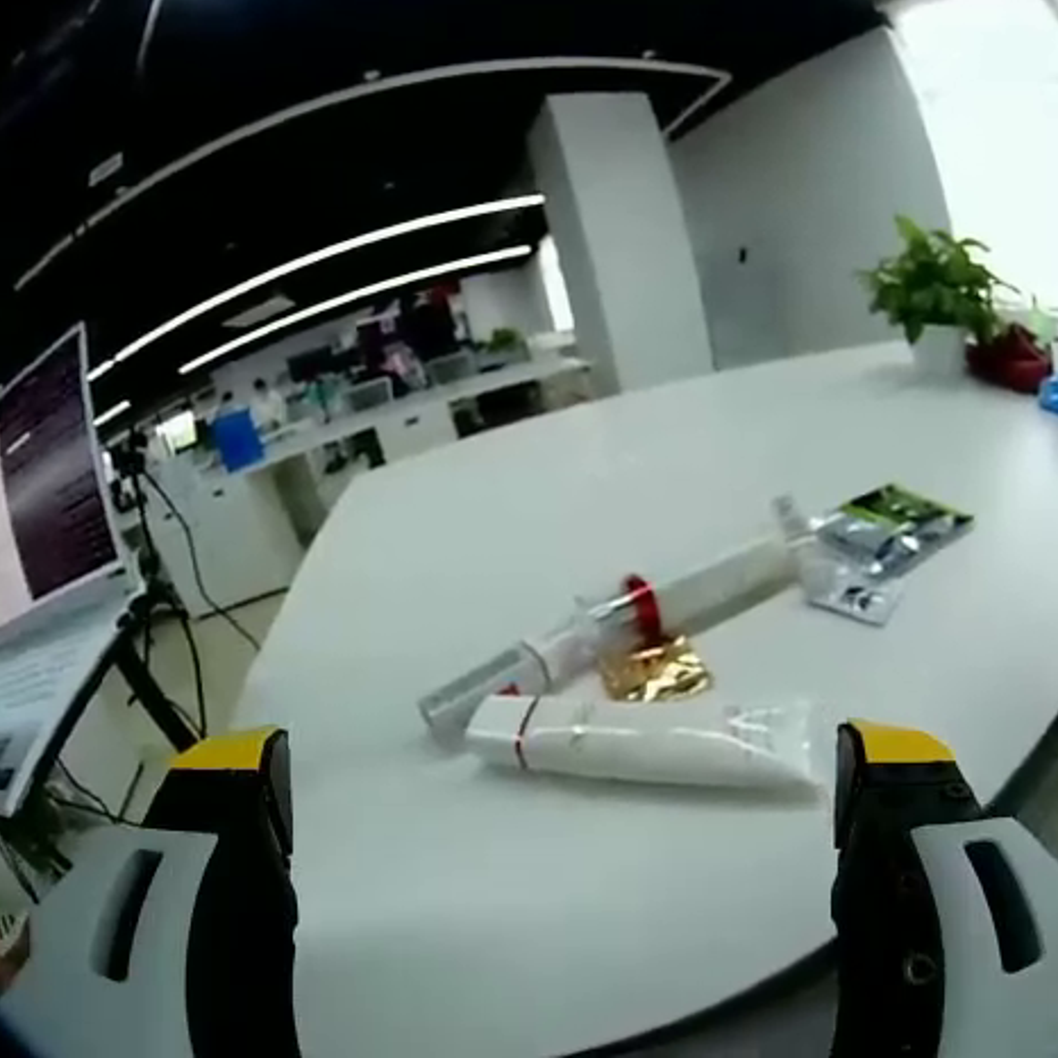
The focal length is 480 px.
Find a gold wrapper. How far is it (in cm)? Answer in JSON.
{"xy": [661, 673], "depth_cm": 29.3}
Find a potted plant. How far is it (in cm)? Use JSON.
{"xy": [913, 284], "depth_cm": 71.7}
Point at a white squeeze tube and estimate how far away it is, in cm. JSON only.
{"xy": [707, 741], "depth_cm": 21.1}
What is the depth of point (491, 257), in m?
4.83
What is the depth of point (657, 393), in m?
1.15
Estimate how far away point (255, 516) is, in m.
2.26
